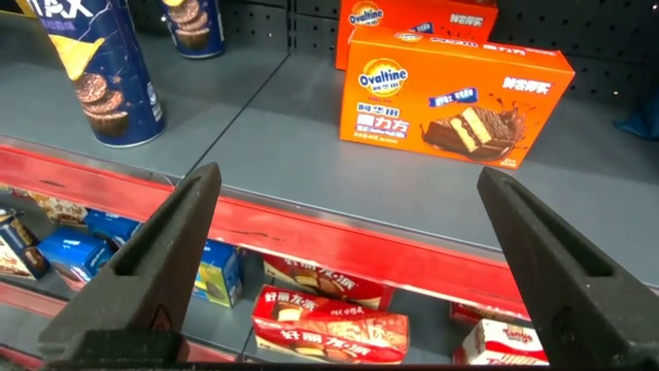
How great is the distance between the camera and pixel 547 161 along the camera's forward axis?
0.320 m

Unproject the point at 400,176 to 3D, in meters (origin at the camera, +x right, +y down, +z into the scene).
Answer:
(0.063, -0.007, 0.295)

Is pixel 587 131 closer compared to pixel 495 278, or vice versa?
pixel 495 278

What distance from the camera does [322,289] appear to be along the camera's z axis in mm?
602

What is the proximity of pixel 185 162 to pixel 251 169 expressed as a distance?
0.060 metres

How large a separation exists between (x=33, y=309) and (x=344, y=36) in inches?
29.41

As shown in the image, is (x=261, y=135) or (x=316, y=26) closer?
(x=261, y=135)

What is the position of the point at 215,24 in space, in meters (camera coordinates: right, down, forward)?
(-0.144, -0.205, 0.427)

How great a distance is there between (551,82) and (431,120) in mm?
90

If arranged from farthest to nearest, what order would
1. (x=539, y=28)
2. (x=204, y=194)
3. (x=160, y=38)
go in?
(x=160, y=38) → (x=539, y=28) → (x=204, y=194)

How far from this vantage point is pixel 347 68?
27.7cm

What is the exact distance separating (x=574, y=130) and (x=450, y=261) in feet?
0.796

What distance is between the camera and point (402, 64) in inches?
10.45

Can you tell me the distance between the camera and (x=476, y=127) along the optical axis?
287 millimetres

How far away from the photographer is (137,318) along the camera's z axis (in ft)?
0.216

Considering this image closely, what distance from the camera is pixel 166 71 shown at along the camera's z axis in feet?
1.372

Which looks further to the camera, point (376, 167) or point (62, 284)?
point (62, 284)

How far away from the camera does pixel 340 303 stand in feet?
1.683

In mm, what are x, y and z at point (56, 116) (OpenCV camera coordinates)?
(-277, -69, 339)

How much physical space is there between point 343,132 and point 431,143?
0.082 m

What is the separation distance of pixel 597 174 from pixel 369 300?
37.5 cm

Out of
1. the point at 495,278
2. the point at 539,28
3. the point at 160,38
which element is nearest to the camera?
the point at 495,278

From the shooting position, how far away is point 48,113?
0.343 meters
